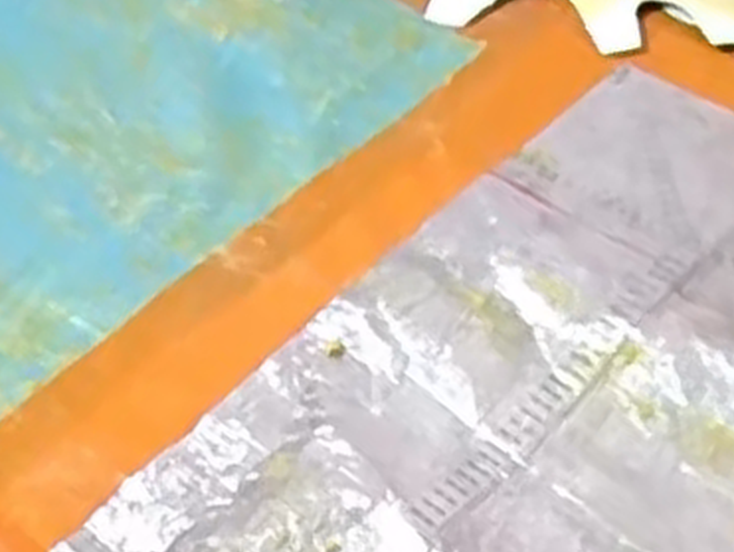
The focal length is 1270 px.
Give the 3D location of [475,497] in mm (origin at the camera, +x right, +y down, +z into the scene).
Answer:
(27, 54, 312)

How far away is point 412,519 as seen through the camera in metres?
0.306

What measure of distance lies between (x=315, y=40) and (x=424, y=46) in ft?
0.123

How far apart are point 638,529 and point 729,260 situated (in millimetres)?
91

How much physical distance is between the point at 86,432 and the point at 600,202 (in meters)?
0.160

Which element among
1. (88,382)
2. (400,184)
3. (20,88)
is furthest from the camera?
(20,88)

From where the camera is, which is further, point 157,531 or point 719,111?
point 719,111

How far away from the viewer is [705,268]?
1.158 ft

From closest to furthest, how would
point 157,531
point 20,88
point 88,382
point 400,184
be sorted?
point 157,531 < point 88,382 < point 400,184 < point 20,88

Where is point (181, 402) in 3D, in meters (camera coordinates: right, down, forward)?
(-0.048, 0.033, 0.335)

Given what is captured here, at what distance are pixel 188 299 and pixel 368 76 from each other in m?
0.110

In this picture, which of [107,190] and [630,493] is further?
[107,190]

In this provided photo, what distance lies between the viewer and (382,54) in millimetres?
432

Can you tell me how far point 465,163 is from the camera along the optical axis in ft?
1.272

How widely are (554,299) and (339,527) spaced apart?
0.090m

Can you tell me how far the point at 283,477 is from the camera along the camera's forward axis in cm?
31.7

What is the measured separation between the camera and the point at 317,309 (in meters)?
0.352

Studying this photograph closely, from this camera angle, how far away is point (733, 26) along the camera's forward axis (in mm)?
426

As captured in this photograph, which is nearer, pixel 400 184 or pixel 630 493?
pixel 630 493

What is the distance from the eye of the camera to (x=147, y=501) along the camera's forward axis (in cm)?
31.6

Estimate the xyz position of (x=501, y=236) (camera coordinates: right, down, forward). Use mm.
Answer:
(38, -11, 362)

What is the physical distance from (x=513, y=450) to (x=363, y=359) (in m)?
0.048

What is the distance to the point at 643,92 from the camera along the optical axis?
1.341 ft
